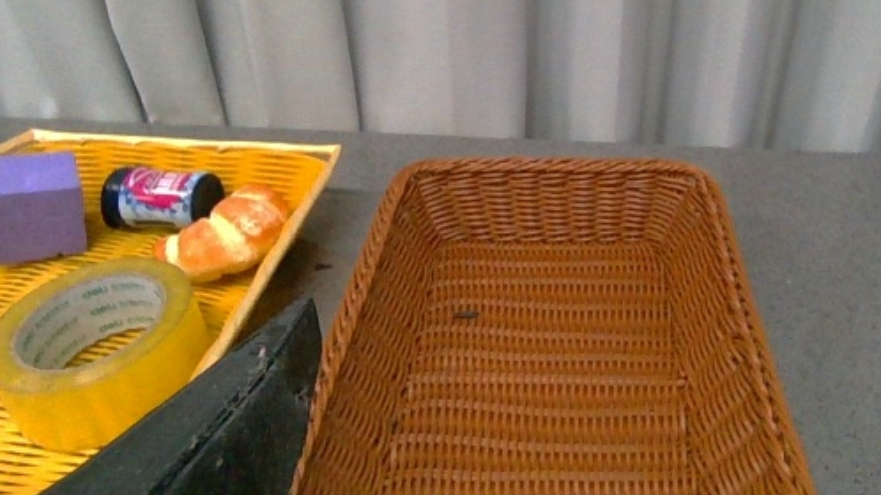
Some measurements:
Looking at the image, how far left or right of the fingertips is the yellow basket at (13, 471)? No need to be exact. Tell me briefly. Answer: Maybe 30 cm to the left.
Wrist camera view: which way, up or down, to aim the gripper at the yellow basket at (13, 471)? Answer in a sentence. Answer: The answer is down.
